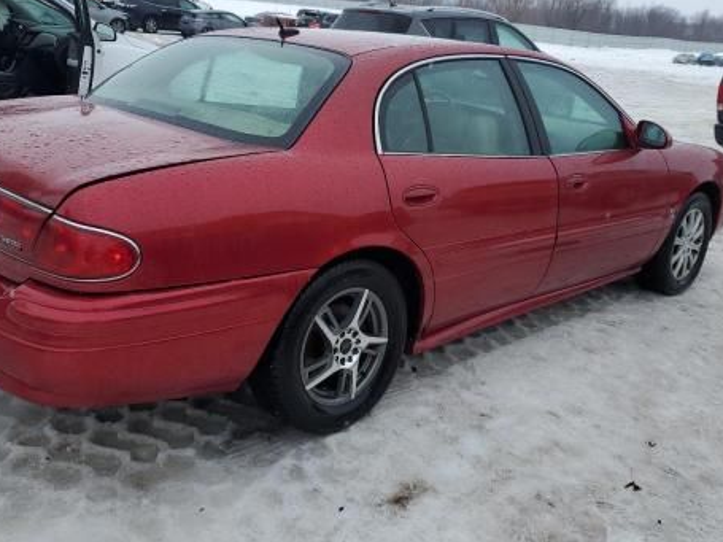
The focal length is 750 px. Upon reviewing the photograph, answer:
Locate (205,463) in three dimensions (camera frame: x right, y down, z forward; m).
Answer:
(-0.55, 0.68, 2.69)

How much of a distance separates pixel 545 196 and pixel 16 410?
2.43 meters

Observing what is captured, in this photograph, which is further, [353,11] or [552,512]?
[353,11]

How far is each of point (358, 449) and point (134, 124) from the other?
1.48m

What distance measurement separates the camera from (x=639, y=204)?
4165 millimetres

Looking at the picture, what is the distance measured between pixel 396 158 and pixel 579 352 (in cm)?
165

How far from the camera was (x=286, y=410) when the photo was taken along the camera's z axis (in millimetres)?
2735

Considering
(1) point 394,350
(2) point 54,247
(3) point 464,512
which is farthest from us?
(1) point 394,350

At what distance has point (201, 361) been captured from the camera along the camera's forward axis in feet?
7.85

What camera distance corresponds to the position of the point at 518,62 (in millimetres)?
3643

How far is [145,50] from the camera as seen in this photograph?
22.4 feet

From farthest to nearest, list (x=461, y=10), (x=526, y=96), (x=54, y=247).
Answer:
(x=461, y=10) > (x=526, y=96) > (x=54, y=247)

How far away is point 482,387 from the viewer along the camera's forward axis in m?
3.42

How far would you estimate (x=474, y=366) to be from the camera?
3.61 metres

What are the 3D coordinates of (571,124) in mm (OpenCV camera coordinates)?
(1066, -746, 3846)

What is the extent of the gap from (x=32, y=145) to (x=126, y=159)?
38 cm

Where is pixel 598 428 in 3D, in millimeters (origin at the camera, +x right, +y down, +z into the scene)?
(984, 653, 3207)

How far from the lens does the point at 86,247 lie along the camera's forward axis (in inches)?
83.1

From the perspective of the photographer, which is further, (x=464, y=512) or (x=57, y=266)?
(x=464, y=512)

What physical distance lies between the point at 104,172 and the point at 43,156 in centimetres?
27

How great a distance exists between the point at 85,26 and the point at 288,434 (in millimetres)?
3795

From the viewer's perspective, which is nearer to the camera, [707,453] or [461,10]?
[707,453]

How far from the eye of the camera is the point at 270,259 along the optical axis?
8.01ft
